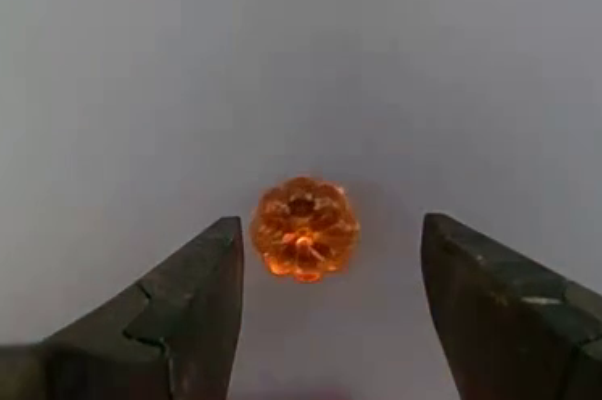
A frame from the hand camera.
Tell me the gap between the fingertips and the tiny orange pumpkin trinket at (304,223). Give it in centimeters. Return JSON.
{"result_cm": 1}
